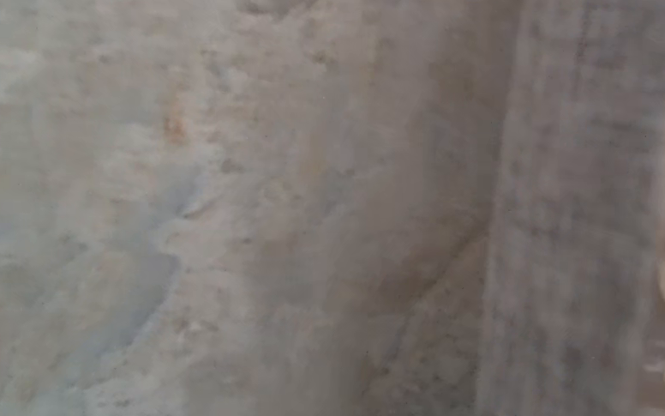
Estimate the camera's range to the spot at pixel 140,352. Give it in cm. About 8.5 cm from the camera.
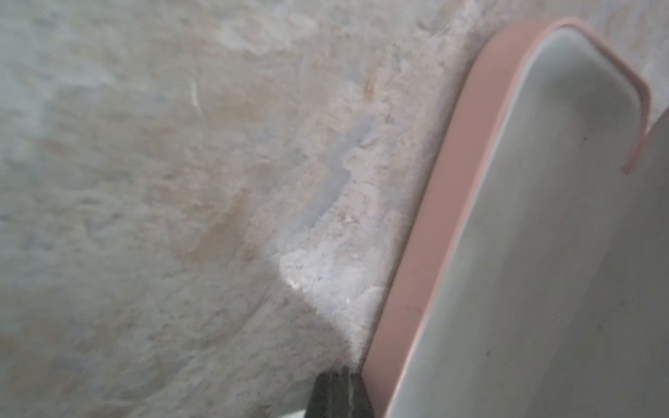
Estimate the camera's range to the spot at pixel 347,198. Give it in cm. About 7.6 cm from the camera.
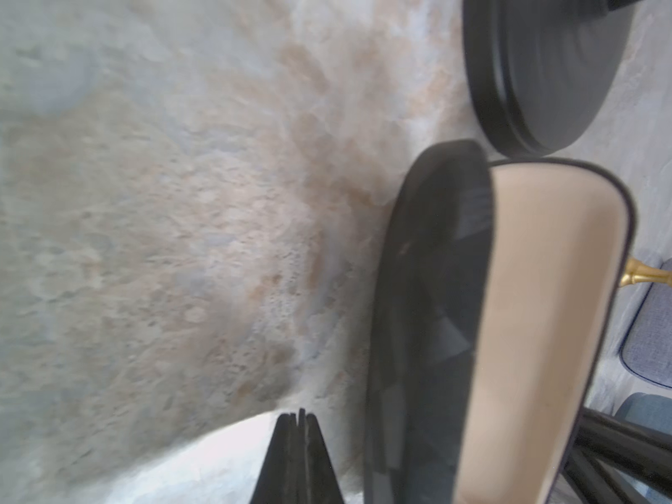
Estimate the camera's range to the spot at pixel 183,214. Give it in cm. About 6.9 cm from the camera.
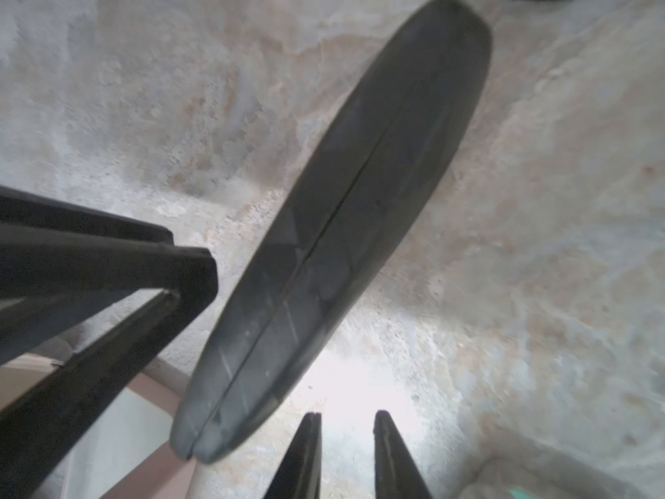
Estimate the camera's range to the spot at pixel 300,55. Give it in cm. About 13.3 cm from the camera.
